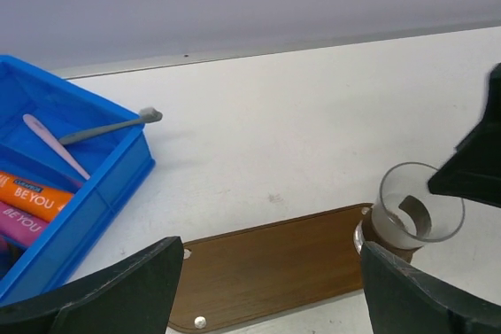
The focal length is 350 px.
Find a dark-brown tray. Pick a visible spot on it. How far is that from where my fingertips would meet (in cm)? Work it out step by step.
Where the fingertips would meet: pixel (269, 247), depth: about 14.9 cm
Dark-brown tray: pixel (275, 273), depth: about 38.8 cm
Forward = object depth - fingertip depth = 38.8 - 14.9 = 23.9 cm
Right of the fingertips: about -0.1 cm
Down from the fingertips: about 5.6 cm
Distance = sqrt(forward^2 + right^2 + down^2) = sqrt(23.9^2 + (-0.1)^2 + 5.6^2) = 24.5 cm
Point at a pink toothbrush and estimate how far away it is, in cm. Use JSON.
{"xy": [53, 144], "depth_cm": 43.2}
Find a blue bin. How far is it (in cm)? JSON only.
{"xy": [98, 208], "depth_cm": 38.3}
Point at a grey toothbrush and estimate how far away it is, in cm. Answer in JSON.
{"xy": [111, 126], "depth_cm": 39.6}
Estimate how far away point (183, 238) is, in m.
0.419
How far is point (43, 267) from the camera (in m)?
0.336
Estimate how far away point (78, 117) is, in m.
0.437
